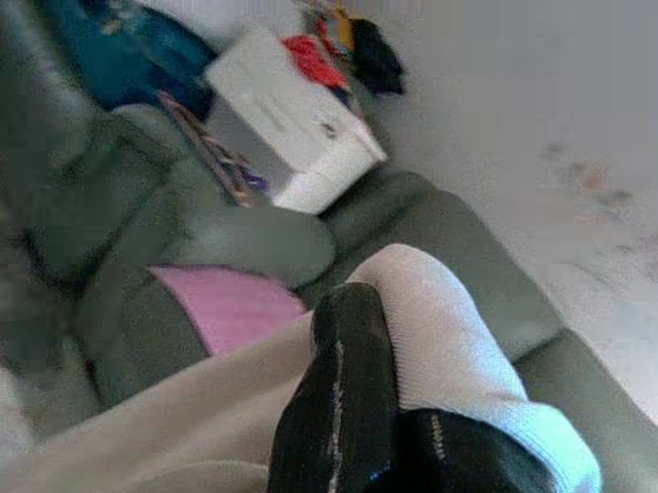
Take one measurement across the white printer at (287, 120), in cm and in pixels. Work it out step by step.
Physical size ~ 24.9 cm
Edge pixels: (247, 158), (324, 87)
Size in pixels = sqrt((324 - 247)**2 + (158 - 87)**2) = 105 px
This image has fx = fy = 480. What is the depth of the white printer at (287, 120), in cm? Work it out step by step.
Depth = focal length * physical size / size in pixels = 480 * 24.9 / 105 = 113.8 cm
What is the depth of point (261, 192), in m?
1.110
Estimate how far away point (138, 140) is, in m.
0.995
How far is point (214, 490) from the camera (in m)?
0.096
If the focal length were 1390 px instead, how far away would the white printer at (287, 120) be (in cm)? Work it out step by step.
Depth = focal length * physical size / size in pixels = 1390 * 24.9 / 105 = 329.6 cm
